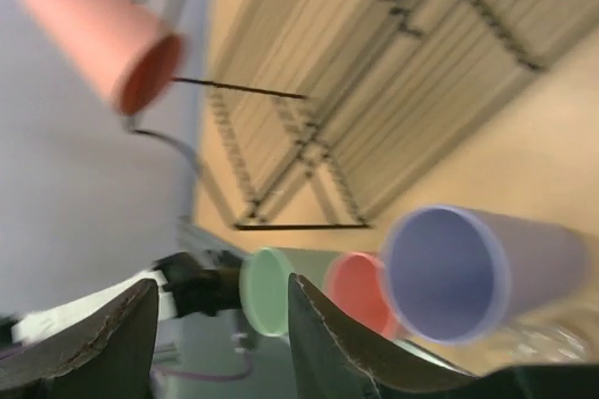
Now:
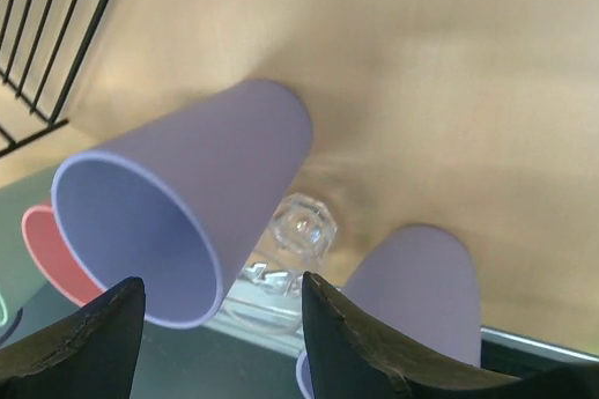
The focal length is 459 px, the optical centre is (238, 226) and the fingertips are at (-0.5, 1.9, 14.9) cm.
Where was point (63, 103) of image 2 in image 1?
[376, 214]
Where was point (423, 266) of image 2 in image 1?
out of view
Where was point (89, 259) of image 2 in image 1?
[401, 296]
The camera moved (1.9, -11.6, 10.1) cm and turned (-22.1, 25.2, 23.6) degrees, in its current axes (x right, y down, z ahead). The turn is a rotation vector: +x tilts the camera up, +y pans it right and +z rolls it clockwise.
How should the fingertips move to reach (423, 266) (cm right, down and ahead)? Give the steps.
Same point in image 1: out of view, so can't triangulate
Depth ≈ 22.3 cm
Right of the camera = (x - centre x) * depth / focal length = (423 - 238) * 22.3 / 459 = 9.0 cm
Down from the camera = (y - centre y) * depth / focal length = (266 - 226) * 22.3 / 459 = 1.9 cm
From the fingertips = (right, down, depth) - fingertips = (9.0, 1.9, 22.3) - (-0.5, 1.9, 14.9) = (9.5, 0.0, 7.4) cm
Between the fingers? no
